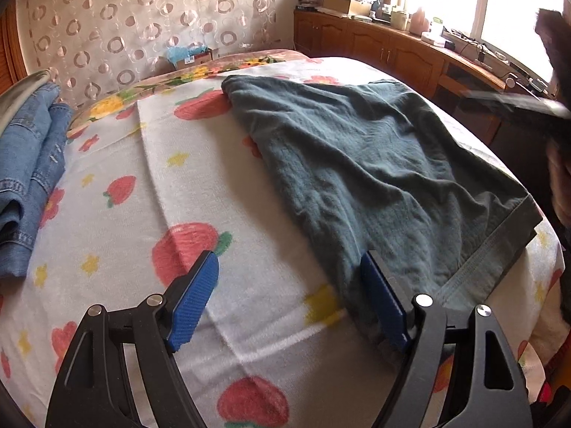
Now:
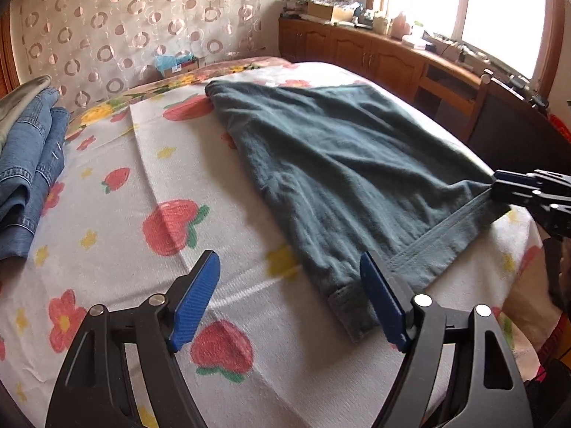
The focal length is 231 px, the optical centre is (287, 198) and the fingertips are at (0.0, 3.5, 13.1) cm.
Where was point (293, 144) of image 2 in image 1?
[331, 155]
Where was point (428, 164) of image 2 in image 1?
[463, 178]
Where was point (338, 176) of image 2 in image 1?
[381, 197]
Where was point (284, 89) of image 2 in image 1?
[312, 85]
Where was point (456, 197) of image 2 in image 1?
[491, 216]
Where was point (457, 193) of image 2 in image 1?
[492, 211]
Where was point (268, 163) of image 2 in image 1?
[304, 179]
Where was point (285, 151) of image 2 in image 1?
[322, 165]
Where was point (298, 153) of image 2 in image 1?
[337, 167]
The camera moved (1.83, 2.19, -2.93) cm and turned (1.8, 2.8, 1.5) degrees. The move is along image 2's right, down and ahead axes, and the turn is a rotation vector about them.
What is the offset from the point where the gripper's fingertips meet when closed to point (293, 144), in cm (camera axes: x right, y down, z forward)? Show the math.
In image 1: (331, 155)
Lens distortion: small
Corrected for the turn = (331, 155) rotated by (-1.8, -2.8, -1.5) degrees = (318, 162)
Parallax in x = 318 - 293 = 25 px
Pixels from centre = 318 - 287 = 31 px
Depth = (focal length * move right - pixels from centre * move ahead) / parallax = (231 * 1.83 - 31 * (-2.93)) / 25 = (422.73 - (-90.83)) / 25 = 513.56 / 25 = 20.5 cm
Right of the camera ≈ 0.5 cm
Down from the camera ≈ -5.0 cm
Offset = (right, down, depth) - fingertips = (0.5, -5.0, 20.5) - (0.0, 3.5, 13.1) = (0.5, -8.5, 7.4) cm
Between the fingers? no
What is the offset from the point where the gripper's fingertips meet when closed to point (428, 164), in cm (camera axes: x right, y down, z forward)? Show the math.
In image 1: (463, 178)
Lens distortion: too large to triangulate
Depth ≈ 20.7 cm
Right of the camera ≈ 14.7 cm
Down from the camera ≈ -3.6 cm
Offset = (right, down, depth) - fingertips = (14.7, -3.6, 20.7) - (0.0, 3.5, 13.1) = (14.7, -7.1, 7.6) cm
Between the fingers? no
